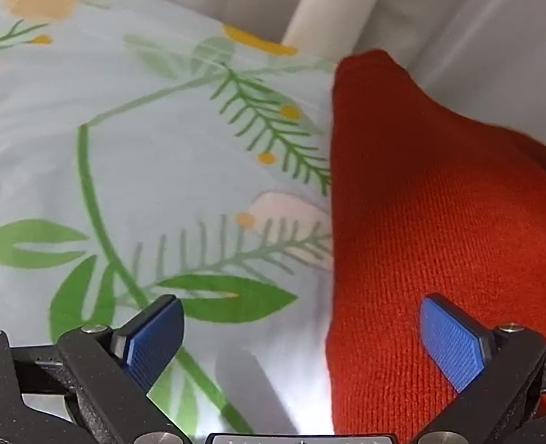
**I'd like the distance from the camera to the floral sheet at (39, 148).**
approximately 0.225 meters

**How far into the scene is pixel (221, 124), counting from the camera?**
approximately 0.274 meters

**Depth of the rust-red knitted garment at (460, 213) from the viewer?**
approximately 0.180 meters

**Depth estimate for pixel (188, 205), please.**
approximately 0.231 meters

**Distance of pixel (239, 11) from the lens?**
approximately 0.372 meters

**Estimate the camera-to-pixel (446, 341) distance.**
approximately 0.117 meters

